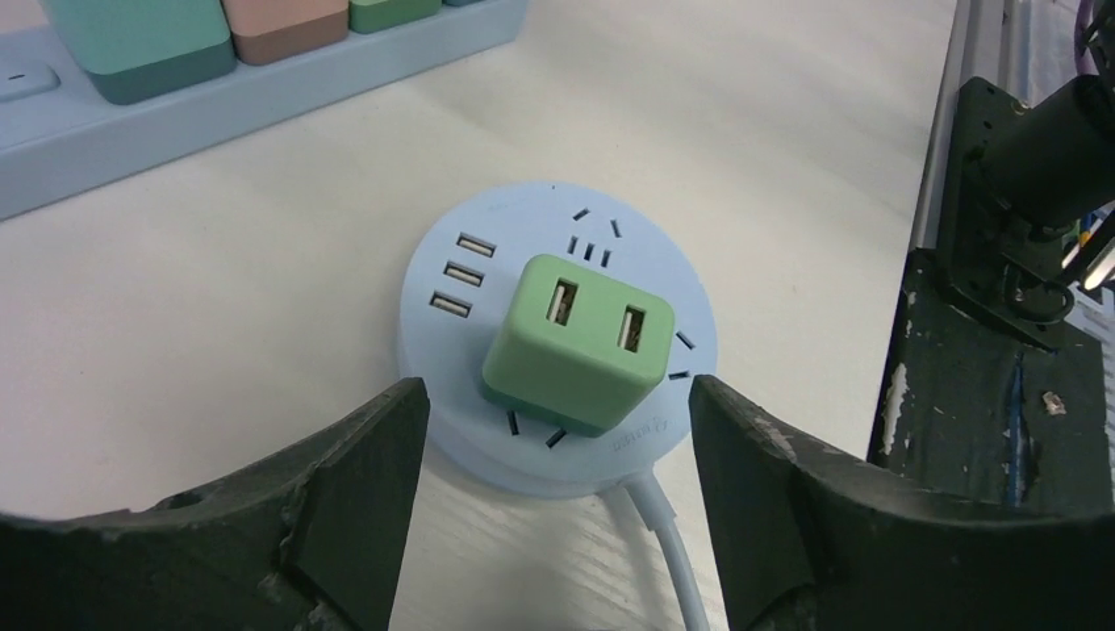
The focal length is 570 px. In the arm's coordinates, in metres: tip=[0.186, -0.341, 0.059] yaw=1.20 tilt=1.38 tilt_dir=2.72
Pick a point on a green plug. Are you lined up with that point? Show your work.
Green plug: at (579, 354)
Going straight down, the gripper lands at: (559, 388)
Offset right in the picture ≈ 0.000 m
Offset up in the picture ≈ 0.000 m
Picture right, in the arm's axes = (cos(yaw), sin(yaw)) = (cos(1.20), sin(1.20)) = (0.362, 0.932)
Picture up, in the arm's axes = (-sin(yaw), cos(yaw)) = (-0.932, 0.362)
Move = offset right × picture right + offset up × picture up = 0.000 × (0.362, 0.932) + 0.000 × (-0.932, 0.362) = (0.000, 0.000) m
Target = tip + move = (0.186, -0.341) + (0.000, 0.000) = (0.186, -0.341) m
Distance to move = √(0.000² + 0.000²) = 0.000 m
Lined up (within 0.02 m)? 0.000 < 0.02, so yes
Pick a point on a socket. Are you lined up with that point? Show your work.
Socket: at (527, 220)
Going straight down, the gripper lands at: (559, 388)
Offset right in the picture ≈ -0.006 m
Offset up in the picture ≈ 0.068 m
Picture right, in the arm's axes = (cos(yaw), sin(yaw)) = (cos(1.20), sin(1.20)) = (0.362, 0.932)
Picture up, in the arm's axes = (-sin(yaw), cos(yaw)) = (-0.932, 0.362)
Move = offset right × picture right + offset up × picture up = -0.006 × (0.362, 0.932) + 0.068 × (-0.932, 0.362) = (-0.066, 0.019) m
Target = tip + move = (0.186, -0.341) + (-0.066, 0.019) = (0.120, -0.322) m
Distance to move = √((-0.066)² + 0.019²) = 0.069 m
Lined up (within 0.02 m)? 0.069 ≥ 0.02, so no
